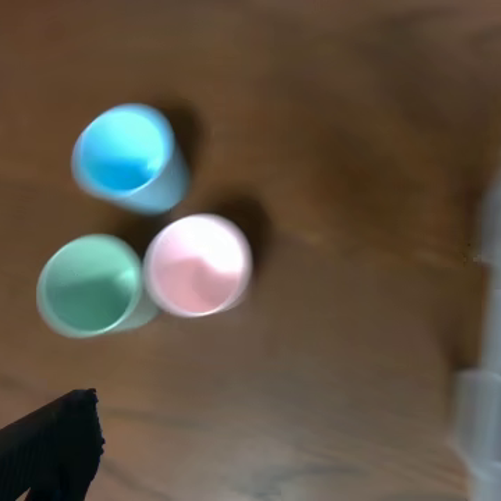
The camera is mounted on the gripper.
(1) For the next grasp on the teal cup at pixel column 95, row 301, shift left or shift right?
Solution: left
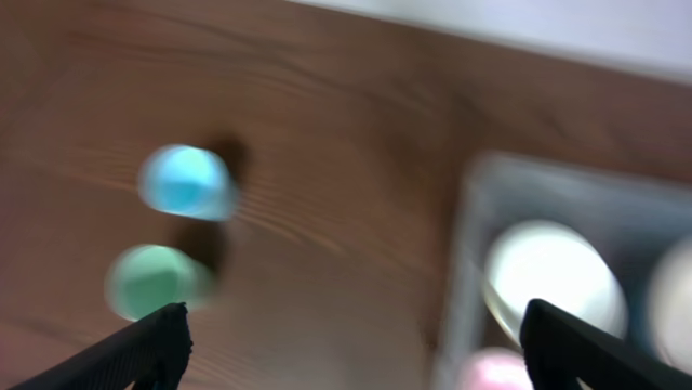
(2) For the next grasp on the teal cup at pixel column 157, row 277, shift left or shift right?
Solution: left
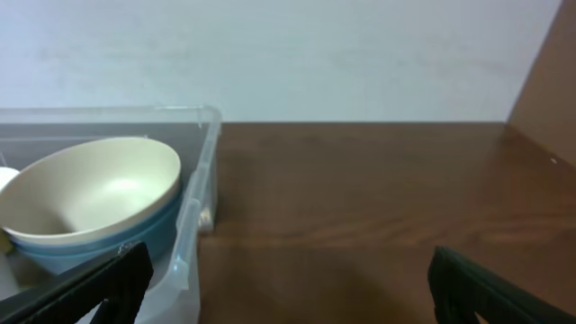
(3) For the next grasp on the blue bowl at pixel column 58, row 257, shift left or shift right?
Solution: left
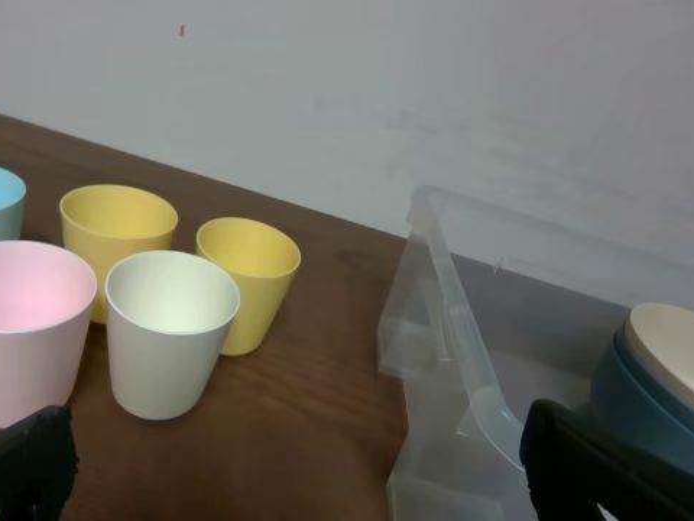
(4) For the next grasp on the blue bowl at pixel column 631, row 414, shift left or shift right?
Solution: right
